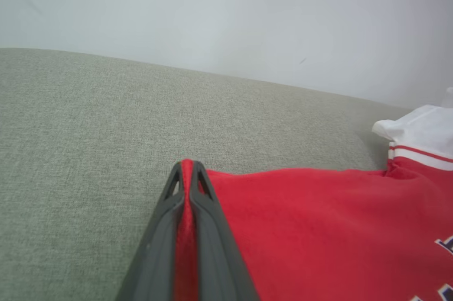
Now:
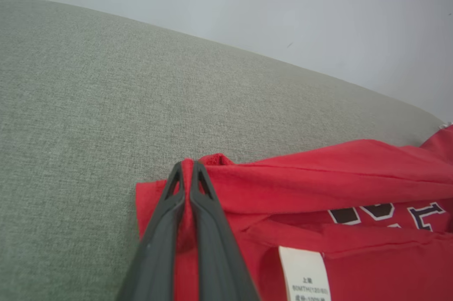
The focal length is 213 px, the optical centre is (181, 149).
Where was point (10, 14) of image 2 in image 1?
out of view
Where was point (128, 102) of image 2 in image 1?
[133, 232]
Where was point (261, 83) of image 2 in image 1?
[292, 146]
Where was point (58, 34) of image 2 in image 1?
[34, 114]
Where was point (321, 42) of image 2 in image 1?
[334, 57]
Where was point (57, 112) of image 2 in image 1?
[35, 277]
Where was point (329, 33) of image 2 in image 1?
[343, 47]
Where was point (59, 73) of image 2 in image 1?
[36, 193]
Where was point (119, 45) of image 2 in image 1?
[113, 119]
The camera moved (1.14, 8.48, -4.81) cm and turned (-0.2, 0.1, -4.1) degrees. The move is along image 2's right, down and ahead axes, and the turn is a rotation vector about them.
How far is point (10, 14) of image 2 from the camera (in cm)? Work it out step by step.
Match in image 1: out of view, so can't triangulate
Depth ≈ 24.2 cm
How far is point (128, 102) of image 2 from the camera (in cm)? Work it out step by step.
Match in image 1: (133, 232)
Lens distortion: small
With the camera's turn undone = (133, 232) rotated by (0.2, -0.1, 4.1) degrees = (127, 228)
Disparity in y = 228 − 102 = 126 px
Pixels from centre = 228 − 149 = 79 px
Depth = (focal length × move down − pixels from centre × move ahead) ÷ disparity = (213 × 8.48 − 79 × (-4.81)) ÷ 126 = (1806.24 − (-379.99)) ÷ 126 = 2186.23 ÷ 126 = 17.4 cm
